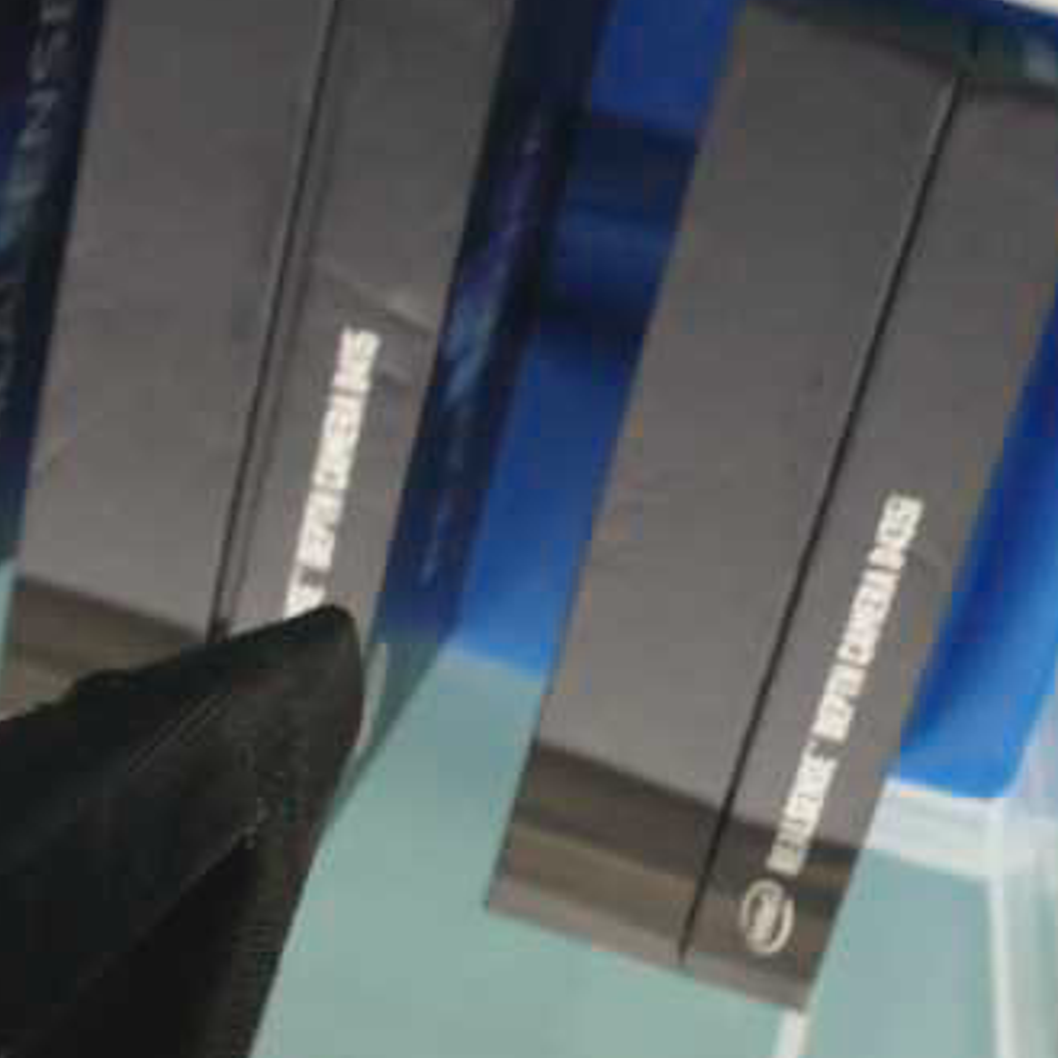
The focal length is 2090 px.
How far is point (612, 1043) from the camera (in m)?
0.319
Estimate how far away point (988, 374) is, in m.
0.285
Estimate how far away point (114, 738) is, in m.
0.116
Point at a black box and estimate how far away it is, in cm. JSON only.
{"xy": [828, 114], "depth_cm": 27.7}
